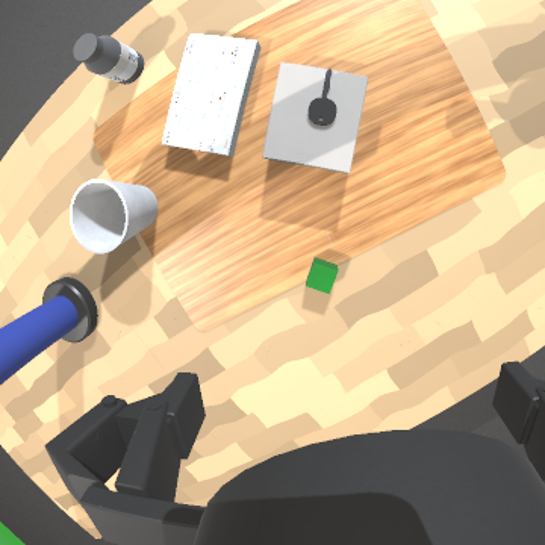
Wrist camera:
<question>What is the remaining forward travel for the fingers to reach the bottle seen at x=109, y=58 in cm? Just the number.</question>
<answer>23.5</answer>
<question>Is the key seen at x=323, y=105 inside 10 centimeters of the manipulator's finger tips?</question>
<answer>no</answer>
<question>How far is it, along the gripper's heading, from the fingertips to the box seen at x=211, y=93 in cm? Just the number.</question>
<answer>27.6</answer>
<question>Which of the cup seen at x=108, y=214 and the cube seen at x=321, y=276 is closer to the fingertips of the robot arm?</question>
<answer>cube</answer>
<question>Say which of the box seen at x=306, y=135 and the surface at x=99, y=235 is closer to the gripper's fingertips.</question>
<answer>box seen at x=306, y=135</answer>
